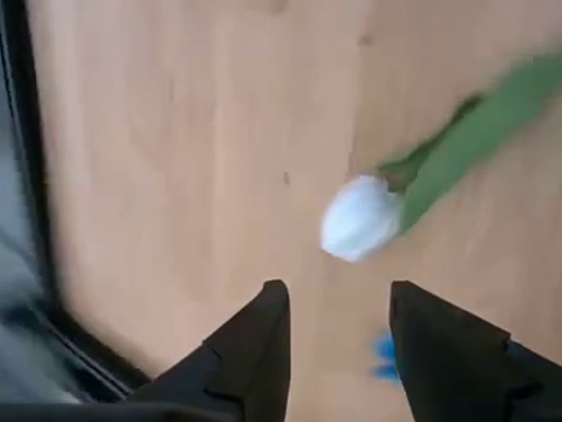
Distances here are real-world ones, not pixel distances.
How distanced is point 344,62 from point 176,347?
27.5 centimetres

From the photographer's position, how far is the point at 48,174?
440mm

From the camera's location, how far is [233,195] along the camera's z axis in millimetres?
304

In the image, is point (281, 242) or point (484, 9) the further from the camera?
point (281, 242)

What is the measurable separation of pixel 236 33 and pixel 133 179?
15.0 cm

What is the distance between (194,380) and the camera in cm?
6.2

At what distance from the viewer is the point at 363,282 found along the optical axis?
261 mm

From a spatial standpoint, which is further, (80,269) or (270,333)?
(80,269)

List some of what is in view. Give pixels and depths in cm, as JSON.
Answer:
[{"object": "white tulip bud", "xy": [359, 220], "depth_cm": 23.8}]

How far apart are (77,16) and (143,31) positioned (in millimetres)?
74

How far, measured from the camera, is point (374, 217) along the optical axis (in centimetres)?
23.7

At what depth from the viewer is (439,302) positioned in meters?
0.090

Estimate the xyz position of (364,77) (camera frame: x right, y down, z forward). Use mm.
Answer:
(41, -65, 228)

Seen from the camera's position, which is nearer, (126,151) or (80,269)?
(126,151)

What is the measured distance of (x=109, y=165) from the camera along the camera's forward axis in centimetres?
37.8

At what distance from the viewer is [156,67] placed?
0.314 metres

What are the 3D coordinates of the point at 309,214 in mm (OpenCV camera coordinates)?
(17, 2, 271)

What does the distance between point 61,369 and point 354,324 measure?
386mm
